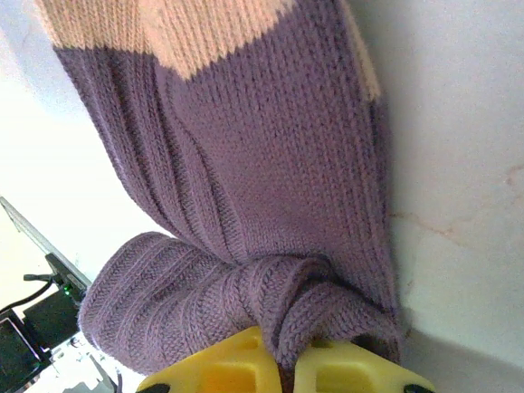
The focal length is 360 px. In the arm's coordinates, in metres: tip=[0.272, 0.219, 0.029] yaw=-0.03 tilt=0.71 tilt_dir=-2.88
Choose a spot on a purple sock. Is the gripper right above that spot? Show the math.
Purple sock: pixel (267, 163)
Spot straight below the gripper: (328, 300)
Error right in the image ≈ -0.011 m
Error up in the image ≈ 0.048 m
Image right, in the arm's axes = (cos(yaw), sin(yaw)) = (cos(-0.03), sin(-0.03)) = (1.000, -0.030)
Image up, in the arm's axes = (-sin(yaw), cos(yaw)) = (0.030, 1.000)
Move = error right × image right + error up × image up = -0.011 × (1.000, -0.030) + 0.048 × (0.030, 1.000) = (-0.010, 0.048) m
Target = tip + move = (0.272, 0.219) + (-0.010, 0.048) = (0.262, 0.267) m
Distance to move = √((-0.010)² + 0.048²) = 0.049 m
Lined up (within 0.02 m)? 0.049 ≥ 0.02, so no
